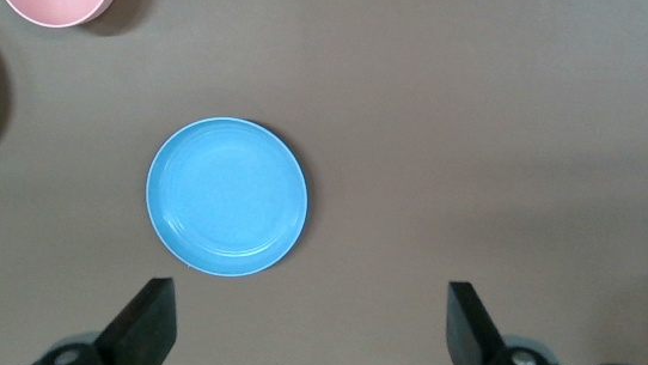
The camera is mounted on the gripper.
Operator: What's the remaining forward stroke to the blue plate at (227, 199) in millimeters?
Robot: 411 mm
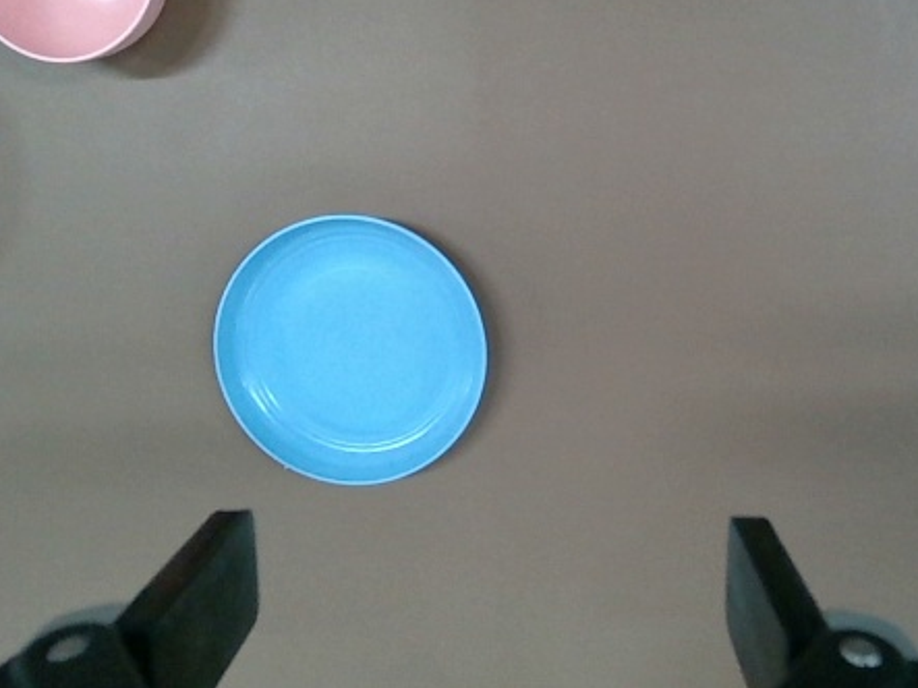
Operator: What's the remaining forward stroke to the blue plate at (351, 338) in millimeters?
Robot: 425 mm
